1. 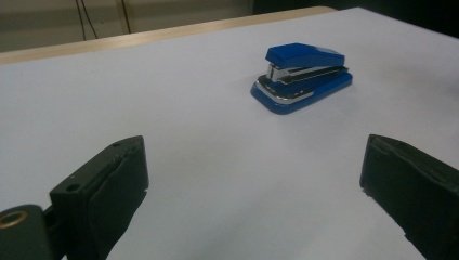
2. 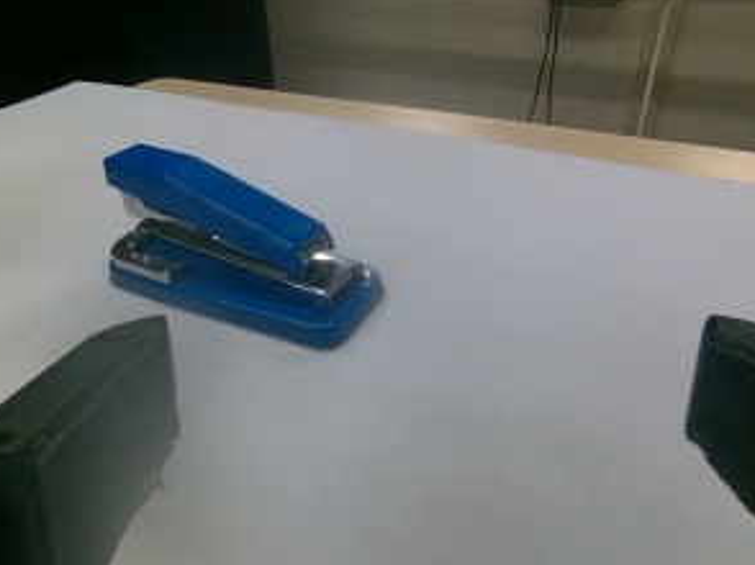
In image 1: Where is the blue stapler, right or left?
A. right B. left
A
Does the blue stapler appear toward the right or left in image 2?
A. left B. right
A
